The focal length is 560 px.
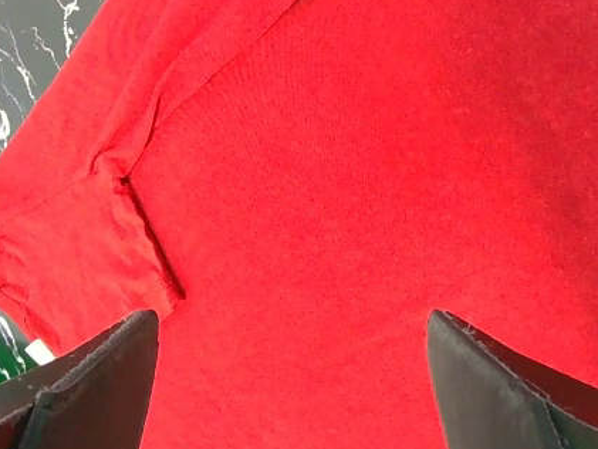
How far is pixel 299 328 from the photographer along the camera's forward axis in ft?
1.136

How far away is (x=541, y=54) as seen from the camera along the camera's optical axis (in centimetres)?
23.2

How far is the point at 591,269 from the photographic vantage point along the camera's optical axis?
0.242m

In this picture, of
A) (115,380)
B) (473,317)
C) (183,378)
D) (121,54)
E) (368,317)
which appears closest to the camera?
(115,380)

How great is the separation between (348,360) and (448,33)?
18.8cm

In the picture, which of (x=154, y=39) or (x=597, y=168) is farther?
(x=154, y=39)

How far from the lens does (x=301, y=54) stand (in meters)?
0.294

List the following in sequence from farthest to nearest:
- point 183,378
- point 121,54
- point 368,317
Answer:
point 183,378, point 121,54, point 368,317

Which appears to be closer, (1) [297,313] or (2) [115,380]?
(2) [115,380]

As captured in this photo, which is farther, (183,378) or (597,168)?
(183,378)

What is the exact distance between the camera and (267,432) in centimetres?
38.9

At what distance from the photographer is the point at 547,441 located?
77 millimetres

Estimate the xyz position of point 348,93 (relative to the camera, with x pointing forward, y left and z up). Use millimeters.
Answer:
(285, -25, 66)

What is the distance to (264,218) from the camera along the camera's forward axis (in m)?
0.338

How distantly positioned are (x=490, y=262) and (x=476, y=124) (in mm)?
66

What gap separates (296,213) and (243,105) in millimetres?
69

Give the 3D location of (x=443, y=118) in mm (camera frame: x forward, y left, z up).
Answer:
(262, -68, 49)

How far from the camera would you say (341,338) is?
0.330 meters

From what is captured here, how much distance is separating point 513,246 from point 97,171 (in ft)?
0.953

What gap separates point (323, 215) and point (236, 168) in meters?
0.064

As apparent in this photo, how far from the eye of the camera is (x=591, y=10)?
0.218 meters

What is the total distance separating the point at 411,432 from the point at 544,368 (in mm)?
241

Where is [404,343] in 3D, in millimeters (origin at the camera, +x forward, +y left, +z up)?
(306, -58, -66)
